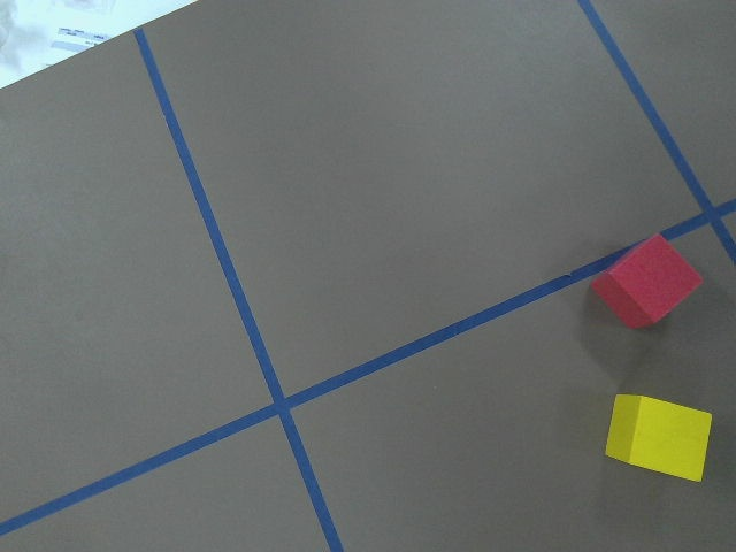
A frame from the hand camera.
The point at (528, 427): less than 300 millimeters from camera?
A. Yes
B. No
B
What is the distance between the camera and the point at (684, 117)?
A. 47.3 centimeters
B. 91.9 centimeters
A
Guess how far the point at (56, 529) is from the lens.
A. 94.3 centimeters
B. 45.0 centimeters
B
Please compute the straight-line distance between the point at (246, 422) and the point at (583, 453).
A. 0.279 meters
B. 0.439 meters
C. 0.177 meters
A
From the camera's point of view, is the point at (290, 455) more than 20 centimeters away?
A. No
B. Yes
B
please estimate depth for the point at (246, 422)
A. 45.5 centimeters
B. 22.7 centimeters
A
